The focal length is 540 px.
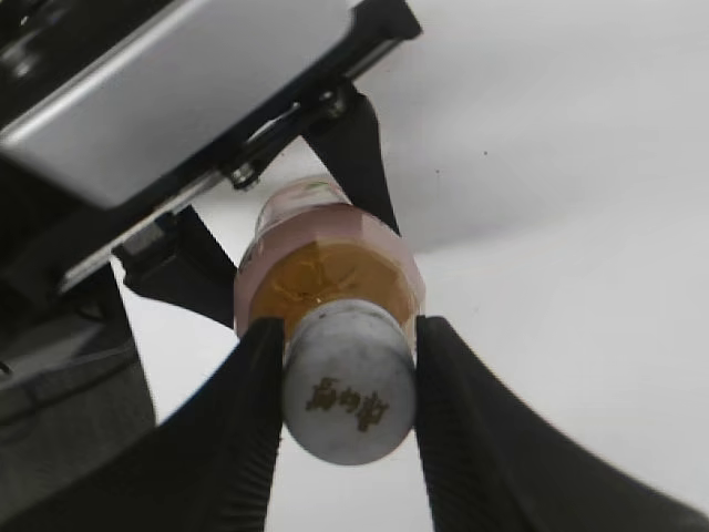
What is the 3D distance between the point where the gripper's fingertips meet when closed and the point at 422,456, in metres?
0.025

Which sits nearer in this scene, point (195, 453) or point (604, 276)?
point (195, 453)

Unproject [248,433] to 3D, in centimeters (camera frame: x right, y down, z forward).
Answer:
(-1.6, 2.8, 8.2)

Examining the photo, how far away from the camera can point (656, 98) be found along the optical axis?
33.6 centimetres

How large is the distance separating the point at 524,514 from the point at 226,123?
7.8 centimetres

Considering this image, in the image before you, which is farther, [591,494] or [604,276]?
[604,276]

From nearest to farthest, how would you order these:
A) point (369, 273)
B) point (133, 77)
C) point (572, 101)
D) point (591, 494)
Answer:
1. point (591, 494)
2. point (133, 77)
3. point (369, 273)
4. point (572, 101)

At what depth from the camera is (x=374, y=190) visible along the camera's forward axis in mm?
190

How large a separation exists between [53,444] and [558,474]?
1149 millimetres

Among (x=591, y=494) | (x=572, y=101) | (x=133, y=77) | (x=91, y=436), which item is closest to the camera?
(x=591, y=494)

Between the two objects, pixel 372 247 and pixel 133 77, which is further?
pixel 372 247

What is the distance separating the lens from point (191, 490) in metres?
0.063

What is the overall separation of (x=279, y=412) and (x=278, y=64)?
67mm

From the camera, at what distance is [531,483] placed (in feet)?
0.208

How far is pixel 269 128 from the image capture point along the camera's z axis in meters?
0.168

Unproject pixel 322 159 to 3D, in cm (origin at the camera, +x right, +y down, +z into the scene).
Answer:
(-1.1, -2.9, 18.2)

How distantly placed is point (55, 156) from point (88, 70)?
0.015 m

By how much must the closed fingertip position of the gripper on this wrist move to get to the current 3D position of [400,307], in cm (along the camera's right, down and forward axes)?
(1.3, -0.8, 3.1)

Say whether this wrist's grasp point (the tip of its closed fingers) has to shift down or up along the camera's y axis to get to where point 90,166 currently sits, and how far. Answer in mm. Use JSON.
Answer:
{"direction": "up", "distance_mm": 39}

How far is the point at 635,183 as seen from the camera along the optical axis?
1.133ft

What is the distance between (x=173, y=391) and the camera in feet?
1.096

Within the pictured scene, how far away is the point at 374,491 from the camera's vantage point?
365 millimetres

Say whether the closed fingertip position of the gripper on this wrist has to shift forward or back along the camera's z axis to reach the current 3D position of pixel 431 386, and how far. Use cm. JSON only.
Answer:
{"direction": "back", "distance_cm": 2.2}

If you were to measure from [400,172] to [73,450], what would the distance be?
3.180 feet

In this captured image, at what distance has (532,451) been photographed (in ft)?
0.233

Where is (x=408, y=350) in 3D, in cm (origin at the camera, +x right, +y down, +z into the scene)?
(1.1, 2.2, 11.3)

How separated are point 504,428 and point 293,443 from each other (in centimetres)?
30.0
